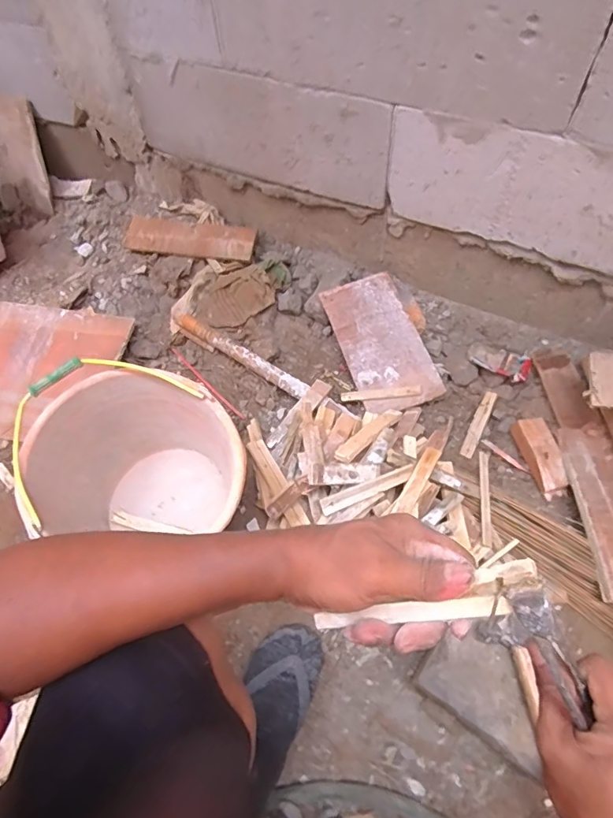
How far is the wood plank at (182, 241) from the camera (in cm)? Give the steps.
Edge pixels: (126, 232), (254, 246)
Physical size ≈ 32.2 cm
Size in pixels = √((254 - 126)² + (246 - 232)²) = 129 px
Focal length ≈ 470 px
Depth = focal length · physical size / size in pixels = 470 · 32.2 / 129 = 117.3 cm
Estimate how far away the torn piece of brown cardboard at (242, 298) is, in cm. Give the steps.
Edge pixels: (201, 321), (285, 264)
Physical size ≈ 23.6 cm
Size in pixels = √((285 - 201)² + (321 - 264)²) = 102 px
Depth = focal length · physical size / size in pixels = 470 · 23.6 / 102 = 108.7 cm
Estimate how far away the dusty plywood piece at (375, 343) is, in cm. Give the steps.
Edge pixels: (356, 280), (408, 408)
Physical size ≈ 29.3 cm
Size in pixels = √((408 - 356)² + (408 - 280)²) = 138 px
Depth = focal length · physical size / size in pixels = 470 · 29.3 / 138 = 99.8 cm
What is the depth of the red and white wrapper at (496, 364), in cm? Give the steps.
Edge pixels: (468, 355), (530, 372)
Physical size ≈ 13.7 cm
Size in pixels = √((530 - 468)² + (372 - 355)²) = 64 px
Depth = focal length · physical size / size in pixels = 470 · 13.7 / 64 = 100.6 cm
